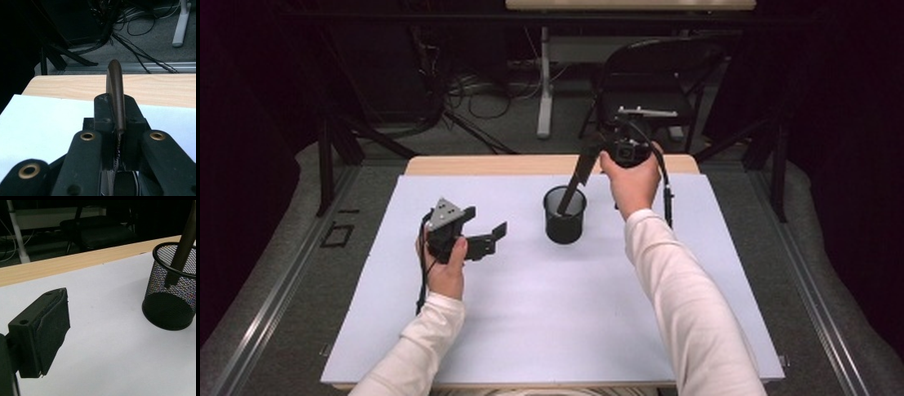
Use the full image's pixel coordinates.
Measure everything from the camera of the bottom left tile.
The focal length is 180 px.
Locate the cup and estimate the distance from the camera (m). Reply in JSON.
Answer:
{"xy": [180, 287], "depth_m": 0.200}

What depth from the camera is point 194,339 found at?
236mm

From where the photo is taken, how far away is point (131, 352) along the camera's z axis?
222 millimetres

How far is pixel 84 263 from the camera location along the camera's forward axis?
42.5 cm

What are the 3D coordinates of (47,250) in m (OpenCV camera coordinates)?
(-0.477, -0.456, 1.779)

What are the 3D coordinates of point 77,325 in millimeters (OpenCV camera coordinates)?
(-28, 38, 256)

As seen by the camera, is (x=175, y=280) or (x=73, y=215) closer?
(x=175, y=280)

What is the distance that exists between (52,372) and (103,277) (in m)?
0.195

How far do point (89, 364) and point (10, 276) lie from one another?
0.261 m

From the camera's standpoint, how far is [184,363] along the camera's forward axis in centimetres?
20.8

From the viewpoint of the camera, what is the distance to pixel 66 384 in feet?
0.636

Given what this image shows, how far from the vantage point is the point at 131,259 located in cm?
40.3

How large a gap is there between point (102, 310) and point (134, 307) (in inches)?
2.07

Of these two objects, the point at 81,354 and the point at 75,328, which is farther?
the point at 75,328

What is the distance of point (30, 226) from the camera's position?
1.517 meters

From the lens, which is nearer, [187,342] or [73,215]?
[187,342]

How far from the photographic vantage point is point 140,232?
1.478m

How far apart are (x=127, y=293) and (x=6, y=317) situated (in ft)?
0.616
